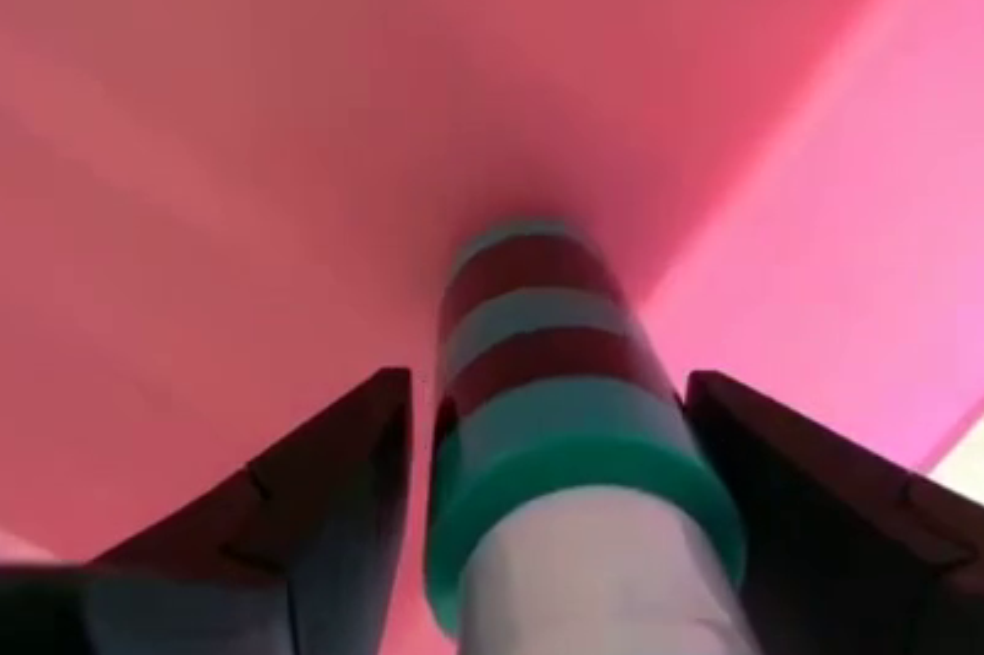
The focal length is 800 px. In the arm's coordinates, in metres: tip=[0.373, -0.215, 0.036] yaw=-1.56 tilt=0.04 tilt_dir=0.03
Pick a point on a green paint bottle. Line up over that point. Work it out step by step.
Green paint bottle: pixel (548, 410)
Going straight down, the gripper lands at: (536, 287)
Offset right in the picture ≈ -0.004 m
Offset up in the picture ≈ 0.013 m (as if seen from straight overhead; perspective puts the point's pixel below the landing spot)
Picture right, in the arm's axes = (cos(yaw), sin(yaw)) = (cos(-1.56), sin(-1.56)) = (0.011, -1.000)
Picture up, in the arm's axes = (-sin(yaw), cos(yaw)) = (1.000, 0.011)
Move = offset right × picture right + offset up × picture up = -0.004 × (0.011, -1.000) + 0.013 × (1.000, 0.011) = (0.013, 0.004) m
New position = tip + move = (0.373, -0.215) + (0.013, 0.004) = (0.386, -0.211) m
Length of the move = √(0.013² + 0.004²) = 0.014 m
Lined up before the move (within 0.02 m)? 0.014 < 0.02, so yes
